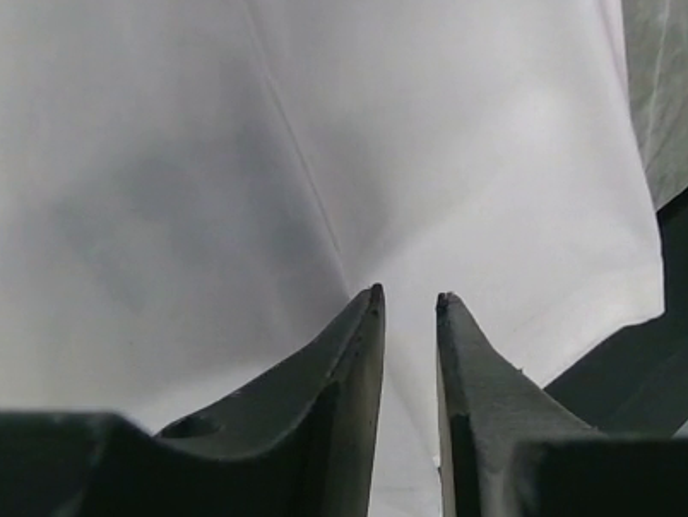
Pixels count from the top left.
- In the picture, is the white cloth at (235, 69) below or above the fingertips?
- above
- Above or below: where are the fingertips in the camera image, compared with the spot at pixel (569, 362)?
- above
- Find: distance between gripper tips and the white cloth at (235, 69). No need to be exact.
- 7 centimeters
